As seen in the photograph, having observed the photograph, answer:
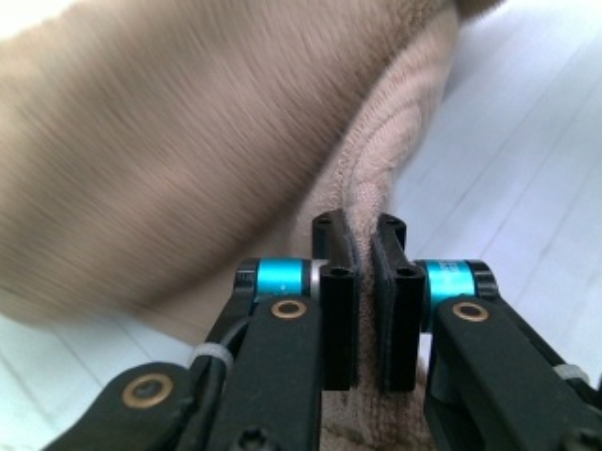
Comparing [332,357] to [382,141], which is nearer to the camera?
[332,357]

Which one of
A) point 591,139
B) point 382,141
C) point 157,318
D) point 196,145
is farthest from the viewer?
point 591,139

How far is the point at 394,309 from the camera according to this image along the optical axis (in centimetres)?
8.0

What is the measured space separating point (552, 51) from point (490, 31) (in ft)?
0.162

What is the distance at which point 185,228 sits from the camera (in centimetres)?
16.6

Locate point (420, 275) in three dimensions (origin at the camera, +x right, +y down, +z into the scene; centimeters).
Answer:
(2.3, 1.0, 7.9)

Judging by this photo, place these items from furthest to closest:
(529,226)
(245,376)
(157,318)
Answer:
(529,226) → (157,318) → (245,376)

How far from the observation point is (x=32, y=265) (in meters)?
0.156

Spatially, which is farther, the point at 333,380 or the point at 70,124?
the point at 70,124

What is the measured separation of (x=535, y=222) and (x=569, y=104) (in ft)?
0.366

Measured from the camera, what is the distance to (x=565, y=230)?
20.6 cm

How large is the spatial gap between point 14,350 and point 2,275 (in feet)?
0.138

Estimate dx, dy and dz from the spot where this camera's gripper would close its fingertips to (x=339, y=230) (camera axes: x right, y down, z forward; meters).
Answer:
(-0.004, -0.006, -0.011)

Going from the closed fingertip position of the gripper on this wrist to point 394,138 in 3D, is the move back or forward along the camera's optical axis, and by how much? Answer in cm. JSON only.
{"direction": "forward", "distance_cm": 2.3}

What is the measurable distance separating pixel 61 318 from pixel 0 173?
0.205 ft

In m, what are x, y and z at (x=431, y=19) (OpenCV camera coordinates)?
(0.051, -0.080, 0.157)

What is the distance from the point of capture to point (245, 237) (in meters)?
0.179

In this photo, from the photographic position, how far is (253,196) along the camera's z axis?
17.0cm

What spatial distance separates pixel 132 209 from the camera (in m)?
0.159

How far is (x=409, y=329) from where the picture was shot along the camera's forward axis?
0.081 metres

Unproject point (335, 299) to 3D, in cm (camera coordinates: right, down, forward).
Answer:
(0.7, 1.5, 8.1)

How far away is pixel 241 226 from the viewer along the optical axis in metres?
0.174

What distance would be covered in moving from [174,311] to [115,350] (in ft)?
0.092

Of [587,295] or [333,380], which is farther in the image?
[587,295]

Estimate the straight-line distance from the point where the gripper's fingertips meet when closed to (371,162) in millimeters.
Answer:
34

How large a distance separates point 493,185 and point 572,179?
4.7 cm

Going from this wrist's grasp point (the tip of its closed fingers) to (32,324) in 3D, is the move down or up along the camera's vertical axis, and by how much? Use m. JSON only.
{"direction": "down", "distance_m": 0.036}
